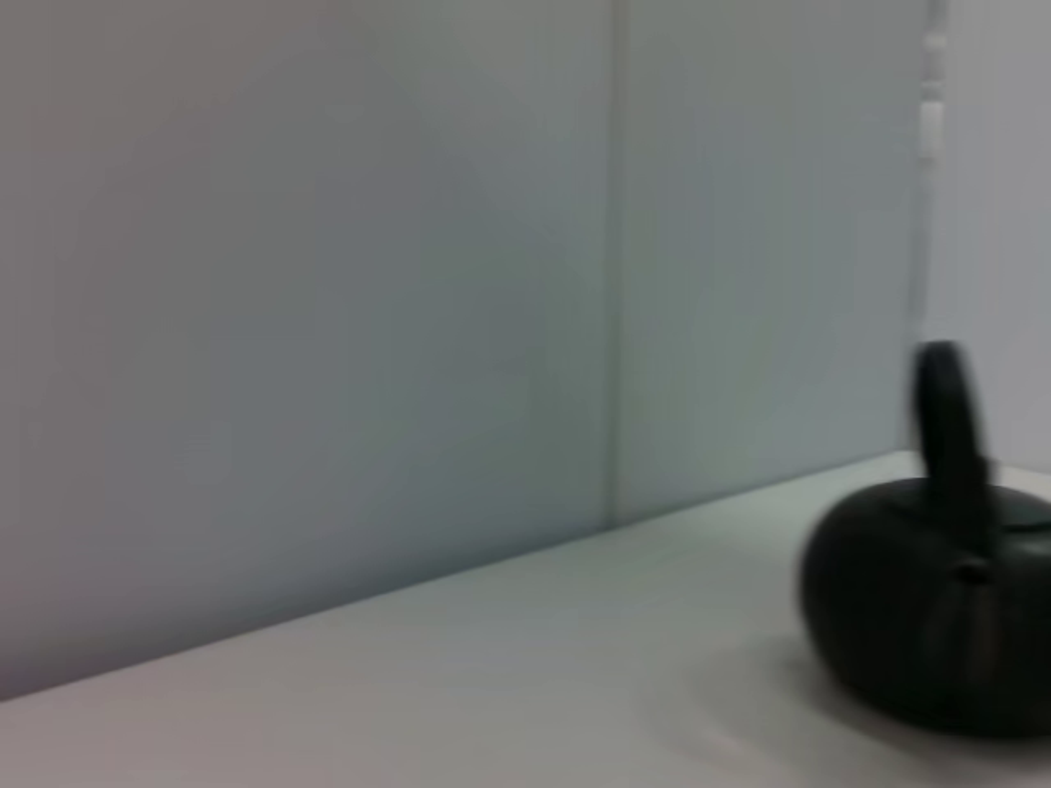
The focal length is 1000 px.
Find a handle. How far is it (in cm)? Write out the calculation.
Location: (950, 442)
Opposite edges: (936, 344), (969, 550)
Size in the image = sqrt((969 - 936)^2 + (550 - 344)^2) = 209 px
Real size ≈ 8.4 cm
Distance from the camera = focal length * real size / size in the image = 1000 * 8.4 / 209 = 40.2 cm
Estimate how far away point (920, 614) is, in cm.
38.5
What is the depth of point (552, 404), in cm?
61.2
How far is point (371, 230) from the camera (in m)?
0.51
